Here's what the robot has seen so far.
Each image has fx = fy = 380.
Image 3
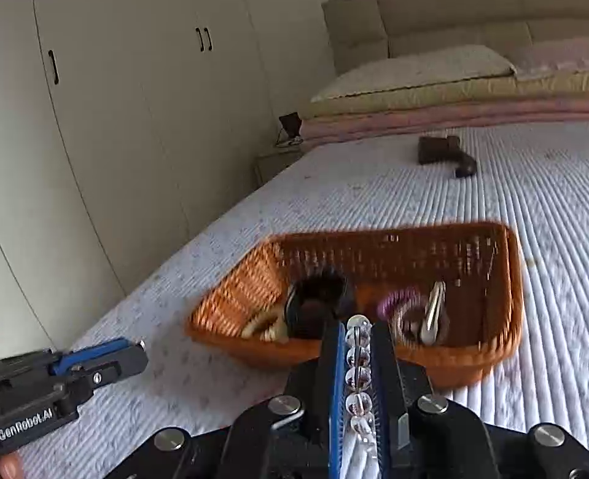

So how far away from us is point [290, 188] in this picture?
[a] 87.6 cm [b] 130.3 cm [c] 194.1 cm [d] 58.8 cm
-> a
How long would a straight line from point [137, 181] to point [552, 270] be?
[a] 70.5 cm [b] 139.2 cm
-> b
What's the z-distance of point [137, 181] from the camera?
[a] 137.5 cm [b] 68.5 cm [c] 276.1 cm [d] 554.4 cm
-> a
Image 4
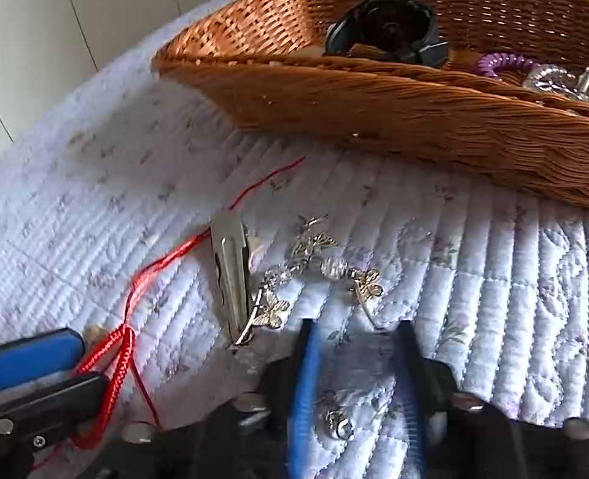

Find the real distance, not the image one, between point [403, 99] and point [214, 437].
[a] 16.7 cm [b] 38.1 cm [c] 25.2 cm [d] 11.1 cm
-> d
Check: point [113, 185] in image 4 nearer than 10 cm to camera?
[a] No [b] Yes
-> a
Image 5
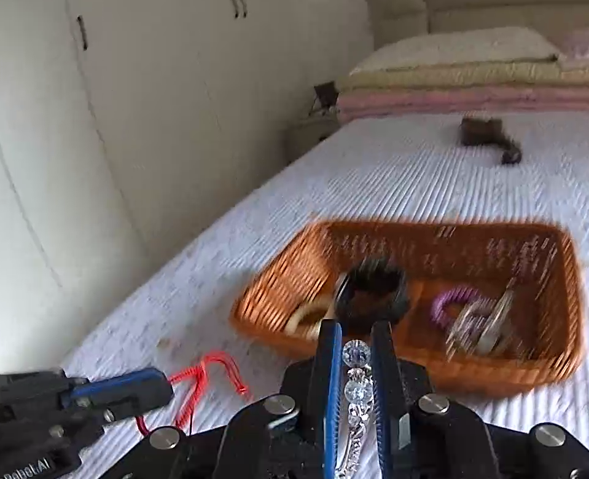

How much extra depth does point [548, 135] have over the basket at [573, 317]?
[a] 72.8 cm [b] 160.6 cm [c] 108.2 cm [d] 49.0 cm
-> d
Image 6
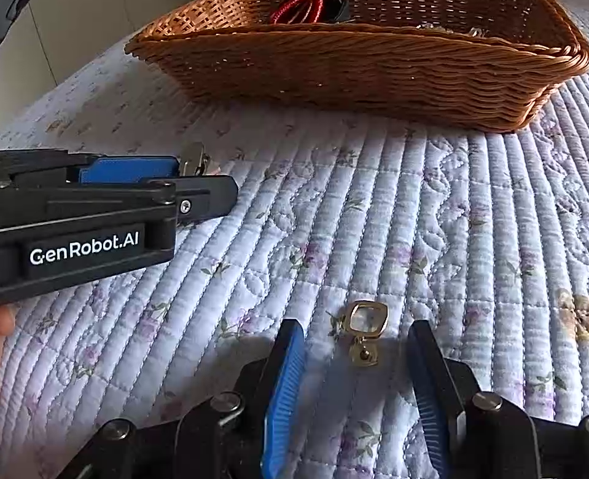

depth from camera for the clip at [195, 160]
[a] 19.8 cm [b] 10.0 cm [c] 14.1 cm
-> a
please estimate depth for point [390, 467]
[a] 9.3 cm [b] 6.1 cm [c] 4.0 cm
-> a
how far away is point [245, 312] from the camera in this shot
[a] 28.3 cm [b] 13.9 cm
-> b
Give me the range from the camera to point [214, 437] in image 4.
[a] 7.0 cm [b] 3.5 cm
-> a
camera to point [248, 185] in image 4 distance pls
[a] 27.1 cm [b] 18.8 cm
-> b
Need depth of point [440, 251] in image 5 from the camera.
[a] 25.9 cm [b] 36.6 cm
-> b
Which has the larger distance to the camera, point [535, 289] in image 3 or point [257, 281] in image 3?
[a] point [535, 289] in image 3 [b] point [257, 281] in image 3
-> b
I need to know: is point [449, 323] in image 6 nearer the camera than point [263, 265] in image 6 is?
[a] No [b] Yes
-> b
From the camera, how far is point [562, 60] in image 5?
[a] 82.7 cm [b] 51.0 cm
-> a
